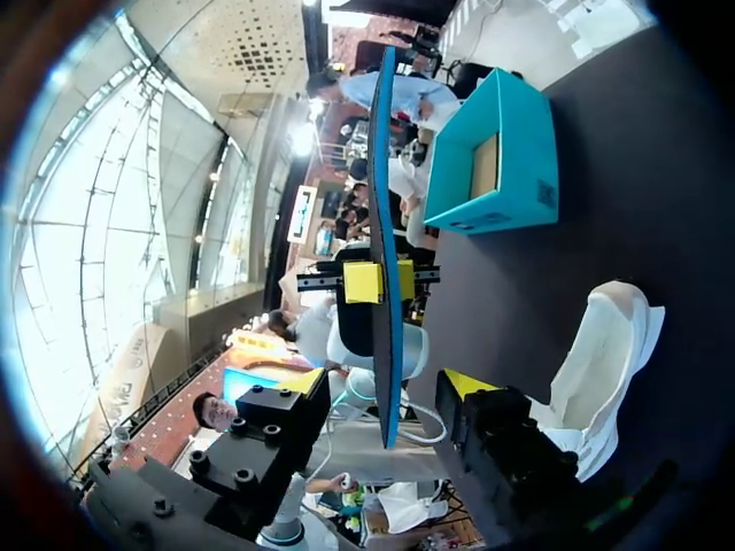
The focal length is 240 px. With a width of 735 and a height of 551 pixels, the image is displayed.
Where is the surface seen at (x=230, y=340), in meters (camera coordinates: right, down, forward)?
(-3.694, 1.390, 4.837)

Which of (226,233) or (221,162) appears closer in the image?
(221,162)

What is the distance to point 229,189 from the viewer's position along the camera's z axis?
5062mm

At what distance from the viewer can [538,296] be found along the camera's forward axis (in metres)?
0.37

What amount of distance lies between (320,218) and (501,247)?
687.6 centimetres

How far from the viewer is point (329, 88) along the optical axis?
100.5 centimetres

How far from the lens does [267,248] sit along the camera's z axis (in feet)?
22.18

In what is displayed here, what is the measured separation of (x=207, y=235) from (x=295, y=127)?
12.598 ft

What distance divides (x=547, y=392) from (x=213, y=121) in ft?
22.96

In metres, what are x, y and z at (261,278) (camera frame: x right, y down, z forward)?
(-3.850, -0.127, 6.886)

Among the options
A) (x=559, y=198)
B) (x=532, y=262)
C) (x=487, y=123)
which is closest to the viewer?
(x=559, y=198)

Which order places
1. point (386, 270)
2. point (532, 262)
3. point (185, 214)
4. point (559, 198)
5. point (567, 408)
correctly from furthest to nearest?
point (185, 214) → point (532, 262) → point (559, 198) → point (567, 408) → point (386, 270)

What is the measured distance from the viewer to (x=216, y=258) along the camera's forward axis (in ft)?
17.14

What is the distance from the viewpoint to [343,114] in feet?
17.03

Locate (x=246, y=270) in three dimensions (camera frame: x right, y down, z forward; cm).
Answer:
(-414.7, -36.4, 643.1)

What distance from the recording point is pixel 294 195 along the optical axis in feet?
21.43

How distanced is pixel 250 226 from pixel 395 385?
732.8 cm

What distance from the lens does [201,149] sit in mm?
3813

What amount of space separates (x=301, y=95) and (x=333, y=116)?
48.30 inches

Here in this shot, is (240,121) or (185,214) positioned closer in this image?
(185,214)

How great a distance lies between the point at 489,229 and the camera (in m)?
0.53

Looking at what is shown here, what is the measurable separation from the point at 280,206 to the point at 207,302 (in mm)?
3541
